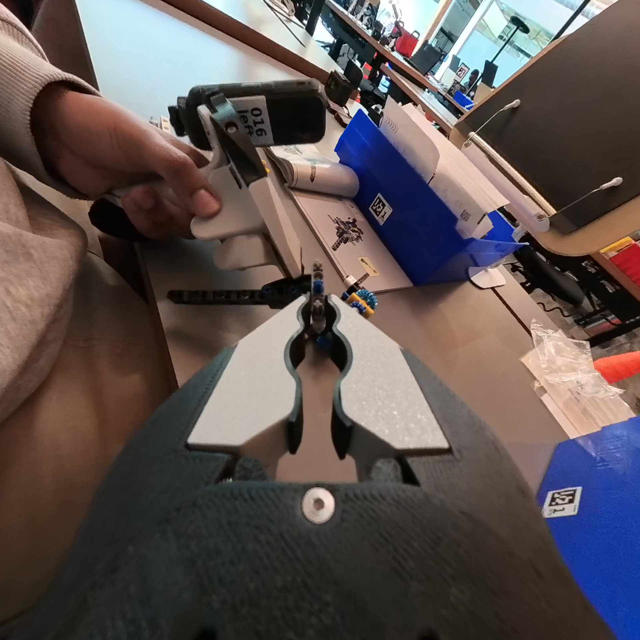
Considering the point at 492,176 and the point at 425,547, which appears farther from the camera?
the point at 492,176

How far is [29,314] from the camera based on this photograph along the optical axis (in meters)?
0.131

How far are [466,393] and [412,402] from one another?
28.9 centimetres

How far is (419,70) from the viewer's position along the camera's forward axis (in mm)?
2739

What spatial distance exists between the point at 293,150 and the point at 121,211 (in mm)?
325

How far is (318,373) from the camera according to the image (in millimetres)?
233

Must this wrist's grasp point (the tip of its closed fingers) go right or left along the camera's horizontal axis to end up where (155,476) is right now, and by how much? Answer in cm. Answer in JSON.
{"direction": "left", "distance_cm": 3.5}

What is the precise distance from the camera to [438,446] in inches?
2.52

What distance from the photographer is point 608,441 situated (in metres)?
0.281

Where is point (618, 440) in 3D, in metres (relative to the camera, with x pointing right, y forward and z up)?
(0.302, 0.271, -0.121)

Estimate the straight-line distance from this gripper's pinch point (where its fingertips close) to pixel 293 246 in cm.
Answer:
4.0

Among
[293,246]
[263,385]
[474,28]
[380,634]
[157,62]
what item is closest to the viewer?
[380,634]

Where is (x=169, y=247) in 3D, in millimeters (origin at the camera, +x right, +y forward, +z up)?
(-130, 232, 63)

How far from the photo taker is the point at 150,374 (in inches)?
7.80

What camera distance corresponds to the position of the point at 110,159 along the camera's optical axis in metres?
0.174

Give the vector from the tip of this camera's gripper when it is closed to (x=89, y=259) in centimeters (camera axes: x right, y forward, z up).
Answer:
(-19.6, 7.6, 3.7)

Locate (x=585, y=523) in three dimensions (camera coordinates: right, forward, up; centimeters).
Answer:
(20.3, 20.5, -15.5)

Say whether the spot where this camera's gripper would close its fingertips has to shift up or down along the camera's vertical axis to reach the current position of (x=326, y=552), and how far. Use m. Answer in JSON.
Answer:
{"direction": "down", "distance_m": 0.053}

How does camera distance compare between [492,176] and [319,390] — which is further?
[492,176]

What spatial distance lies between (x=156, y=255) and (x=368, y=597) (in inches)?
9.77

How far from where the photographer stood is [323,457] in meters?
0.194

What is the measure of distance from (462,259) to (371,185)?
180mm

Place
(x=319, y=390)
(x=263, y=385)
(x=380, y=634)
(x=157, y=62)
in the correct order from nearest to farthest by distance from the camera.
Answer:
(x=380, y=634) → (x=263, y=385) → (x=319, y=390) → (x=157, y=62)

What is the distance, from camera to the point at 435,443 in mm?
64

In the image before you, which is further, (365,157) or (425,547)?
(365,157)

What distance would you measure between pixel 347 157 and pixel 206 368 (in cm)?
47.3

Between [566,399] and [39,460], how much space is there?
2.008 ft
